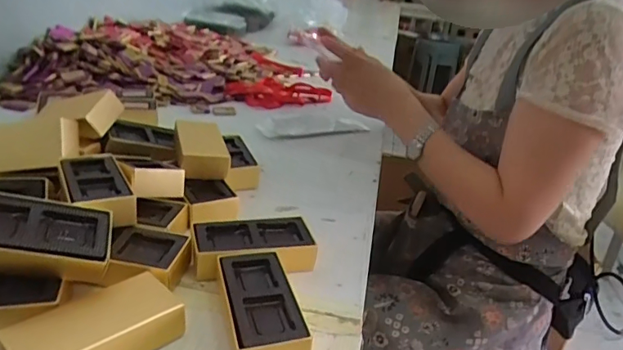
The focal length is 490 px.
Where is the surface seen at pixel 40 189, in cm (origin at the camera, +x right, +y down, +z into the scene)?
(-26.7, 1.4, 47.9)

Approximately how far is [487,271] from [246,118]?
18.75 inches

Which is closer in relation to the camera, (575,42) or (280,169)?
(575,42)

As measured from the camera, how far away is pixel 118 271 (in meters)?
0.41

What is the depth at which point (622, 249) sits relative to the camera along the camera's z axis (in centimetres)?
180.4

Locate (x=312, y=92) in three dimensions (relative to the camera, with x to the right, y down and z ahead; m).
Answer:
(0.003, -0.173, 1.023)

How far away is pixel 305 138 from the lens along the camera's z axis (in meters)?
0.82

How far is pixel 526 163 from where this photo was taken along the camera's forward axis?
1.904 ft

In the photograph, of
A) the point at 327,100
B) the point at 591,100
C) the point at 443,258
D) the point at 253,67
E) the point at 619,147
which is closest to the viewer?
the point at 591,100

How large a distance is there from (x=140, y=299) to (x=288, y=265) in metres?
0.14

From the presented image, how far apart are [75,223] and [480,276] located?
55.8 centimetres

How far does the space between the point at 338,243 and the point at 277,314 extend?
0.551ft

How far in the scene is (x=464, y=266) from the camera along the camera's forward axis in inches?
28.62

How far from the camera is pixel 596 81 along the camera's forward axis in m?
0.52

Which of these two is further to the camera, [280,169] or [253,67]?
[253,67]

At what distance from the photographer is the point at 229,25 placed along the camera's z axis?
68.01 inches

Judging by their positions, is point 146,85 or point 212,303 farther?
point 146,85

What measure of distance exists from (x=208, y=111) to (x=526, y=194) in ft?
1.82

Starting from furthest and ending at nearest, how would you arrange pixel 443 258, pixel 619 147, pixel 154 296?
pixel 443 258 → pixel 619 147 → pixel 154 296

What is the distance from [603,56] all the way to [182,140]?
1.597 ft

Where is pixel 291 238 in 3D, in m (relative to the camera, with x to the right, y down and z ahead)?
(-0.020, 0.063, 0.484)

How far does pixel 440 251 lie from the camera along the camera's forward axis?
2.493 ft

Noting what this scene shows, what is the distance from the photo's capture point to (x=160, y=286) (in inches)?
15.38
